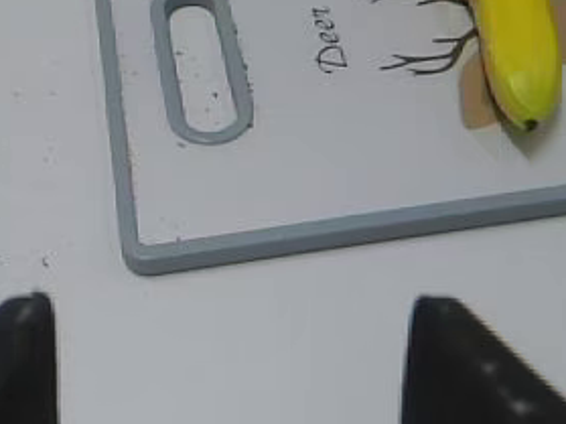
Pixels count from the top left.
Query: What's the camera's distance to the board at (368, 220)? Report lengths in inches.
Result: The depth is 16.7 inches.
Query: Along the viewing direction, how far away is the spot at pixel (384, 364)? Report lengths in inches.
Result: 15.6 inches.
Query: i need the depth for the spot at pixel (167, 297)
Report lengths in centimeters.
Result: 41.1 centimeters, roughly.
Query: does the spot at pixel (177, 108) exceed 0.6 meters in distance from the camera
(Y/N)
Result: N
